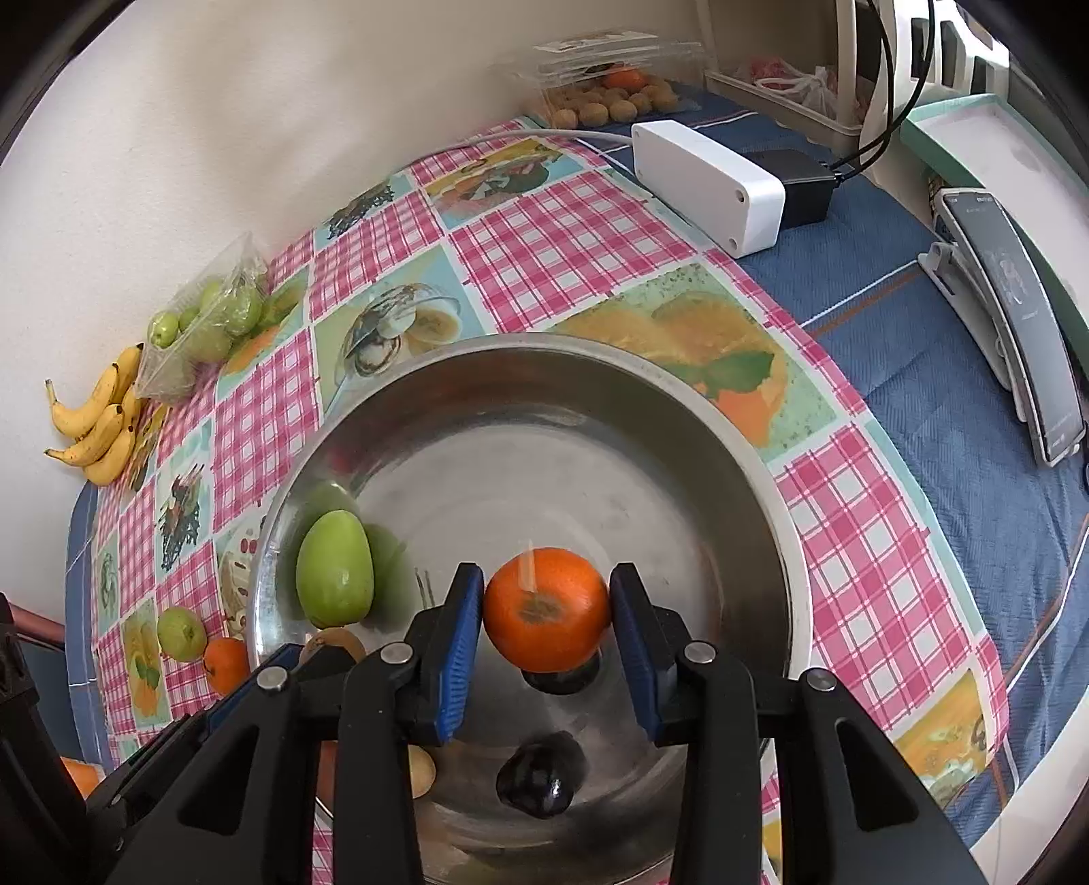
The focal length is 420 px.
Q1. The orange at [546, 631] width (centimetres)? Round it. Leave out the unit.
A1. 3

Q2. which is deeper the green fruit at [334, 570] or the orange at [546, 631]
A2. green fruit

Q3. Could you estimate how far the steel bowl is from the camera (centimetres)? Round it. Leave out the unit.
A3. 19

